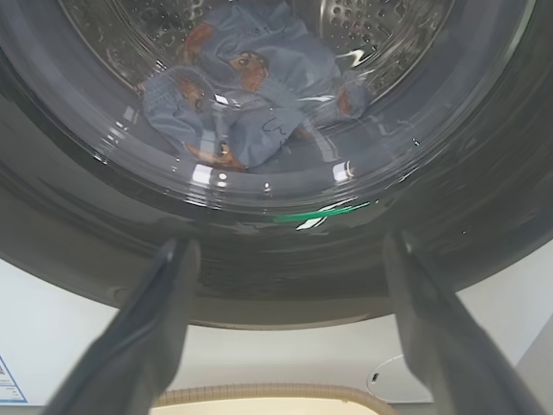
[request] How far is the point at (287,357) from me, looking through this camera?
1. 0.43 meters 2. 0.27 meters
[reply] 1
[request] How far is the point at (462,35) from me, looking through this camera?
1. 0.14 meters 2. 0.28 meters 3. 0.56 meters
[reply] 2
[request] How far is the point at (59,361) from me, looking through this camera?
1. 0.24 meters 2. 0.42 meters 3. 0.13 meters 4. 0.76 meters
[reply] 2
